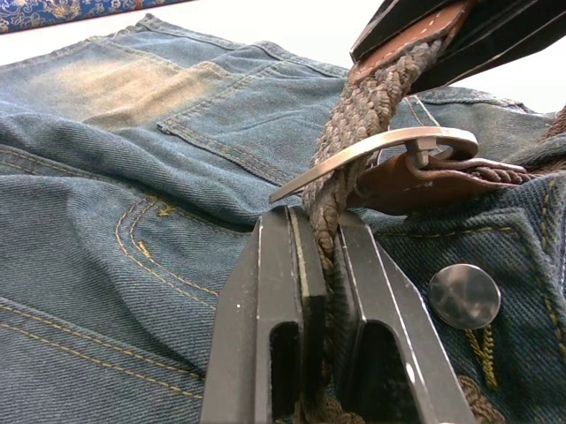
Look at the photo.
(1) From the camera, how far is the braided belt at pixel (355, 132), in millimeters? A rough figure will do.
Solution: 77mm
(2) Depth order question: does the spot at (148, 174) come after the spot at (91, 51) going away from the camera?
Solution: no
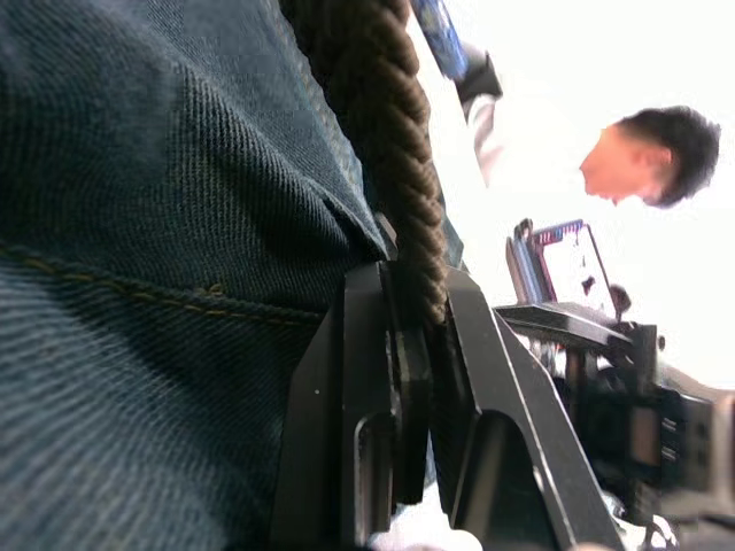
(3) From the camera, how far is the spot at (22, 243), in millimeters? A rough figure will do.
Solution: 62mm
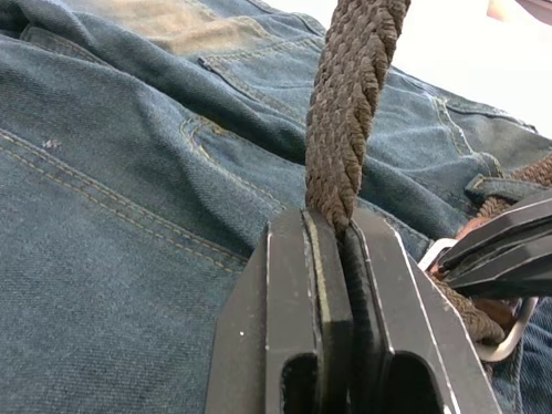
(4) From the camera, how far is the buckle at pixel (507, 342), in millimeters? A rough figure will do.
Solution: 156mm
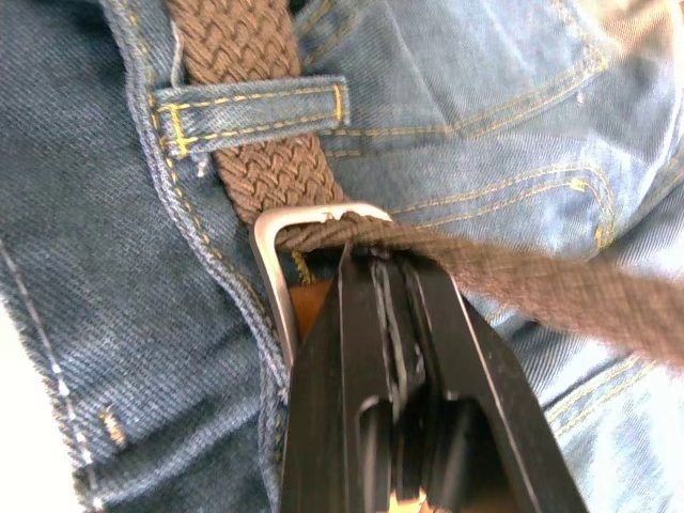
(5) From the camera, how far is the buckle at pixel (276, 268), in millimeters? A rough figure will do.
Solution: 93mm
